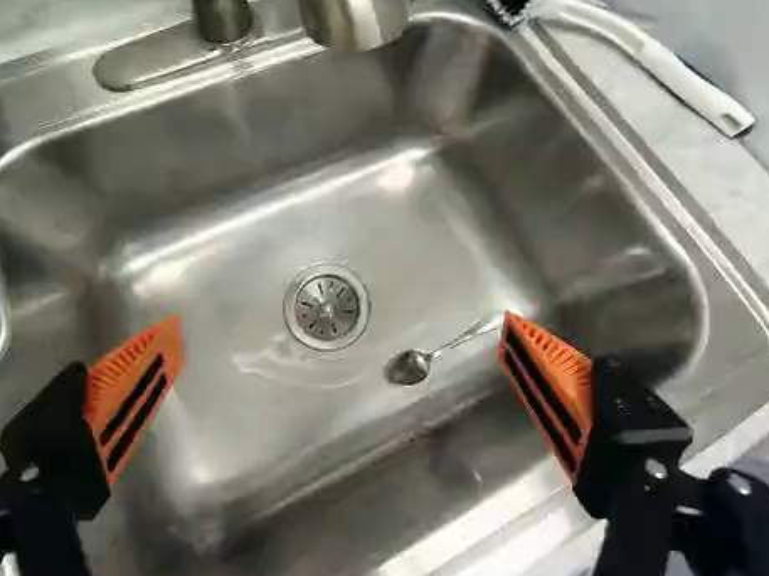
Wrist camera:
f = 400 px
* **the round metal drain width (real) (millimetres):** 103
